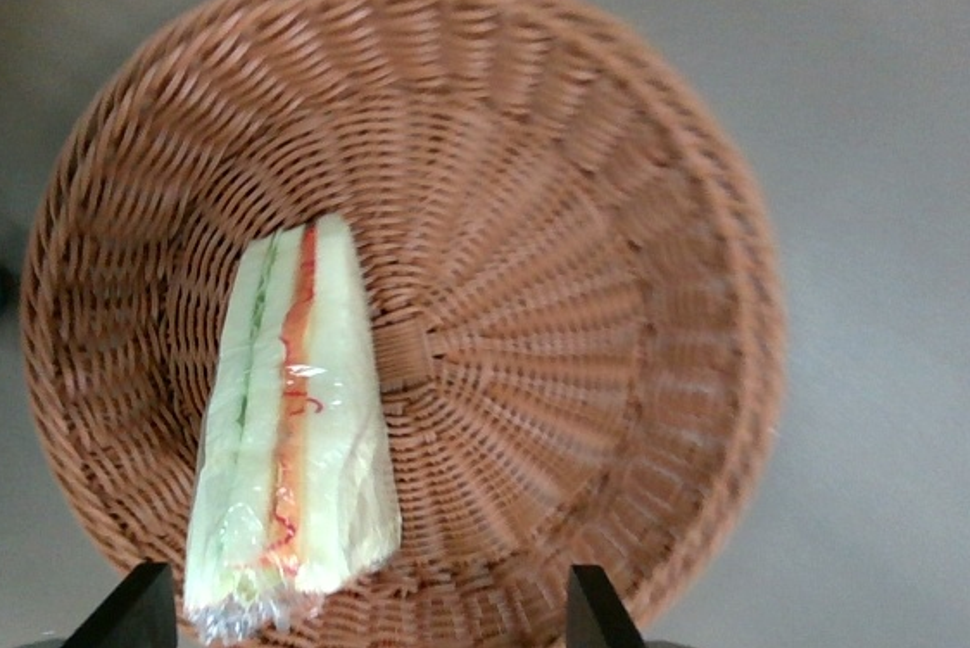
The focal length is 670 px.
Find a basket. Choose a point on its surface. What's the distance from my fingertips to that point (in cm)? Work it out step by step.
Where the fingertips would meet: at (376, 574), depth ≈ 16.3 cm
Basket: at (560, 332), depth ≈ 28.8 cm
Forward = object depth − fingertip depth = 28.8 − 16.3 = 12.5 cm
Right of the fingertips ≈ 7.0 cm
Down from the fingertips ≈ -6.4 cm
Total distance = √(forward² + right² + down²) = √(12.5² + 7.0² + (-6.4)²) = 15.7 cm
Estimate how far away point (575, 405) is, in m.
0.29
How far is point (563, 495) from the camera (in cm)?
30.2
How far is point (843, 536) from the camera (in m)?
0.31
